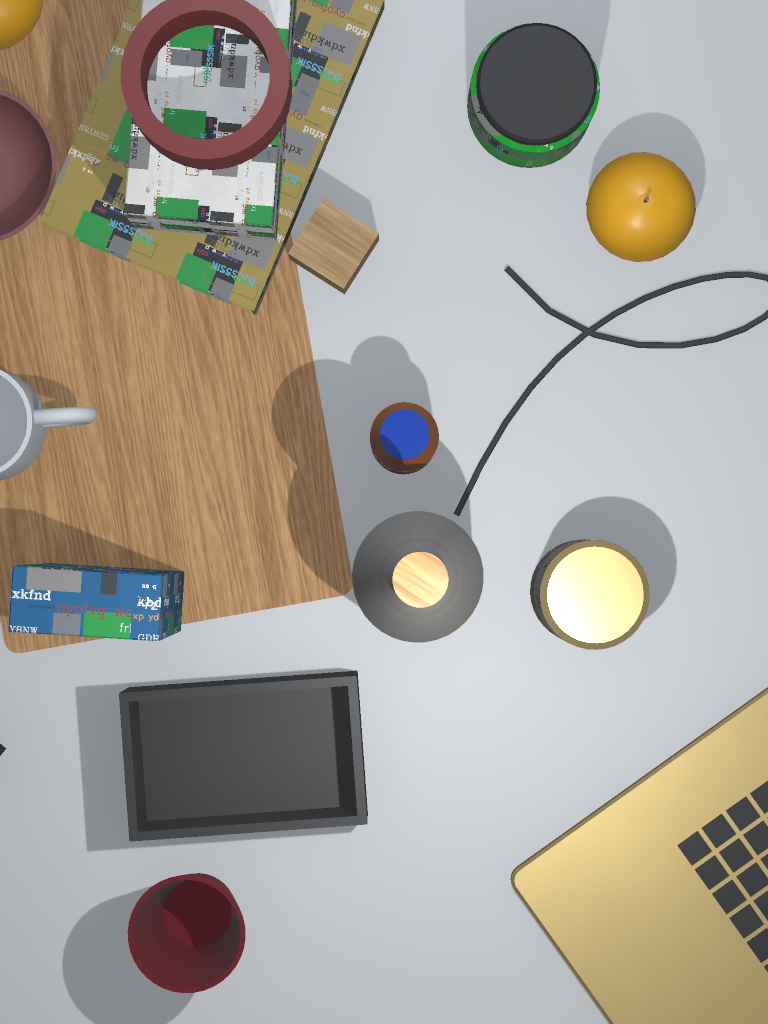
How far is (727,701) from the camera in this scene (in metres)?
1.794

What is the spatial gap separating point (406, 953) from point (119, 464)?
0.364 meters

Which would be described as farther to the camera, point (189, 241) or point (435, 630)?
point (189, 241)

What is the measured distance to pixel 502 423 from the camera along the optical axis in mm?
1792

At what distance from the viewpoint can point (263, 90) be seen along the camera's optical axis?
1.683m

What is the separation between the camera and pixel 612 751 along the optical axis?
1.793m

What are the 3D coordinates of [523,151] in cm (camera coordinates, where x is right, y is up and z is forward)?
(8.6, 22.2, 172.0)

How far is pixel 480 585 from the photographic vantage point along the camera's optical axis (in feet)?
5.265

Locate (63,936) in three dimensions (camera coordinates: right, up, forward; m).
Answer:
(-0.206, -0.273, 1.792)

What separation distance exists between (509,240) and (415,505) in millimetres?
181

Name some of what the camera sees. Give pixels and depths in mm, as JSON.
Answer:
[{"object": "cube", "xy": [333, 246], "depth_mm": 1754}, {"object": "can", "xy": [590, 593], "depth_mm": 1672}]

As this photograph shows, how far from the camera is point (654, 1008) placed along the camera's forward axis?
1.780 metres

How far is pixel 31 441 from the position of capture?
1732 millimetres

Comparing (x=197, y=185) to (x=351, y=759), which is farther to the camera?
(x=351, y=759)

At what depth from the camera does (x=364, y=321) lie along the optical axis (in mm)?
1796

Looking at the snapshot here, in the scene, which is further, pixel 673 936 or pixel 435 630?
pixel 673 936

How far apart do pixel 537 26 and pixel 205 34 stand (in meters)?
0.202

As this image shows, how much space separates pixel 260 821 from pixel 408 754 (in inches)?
4.59
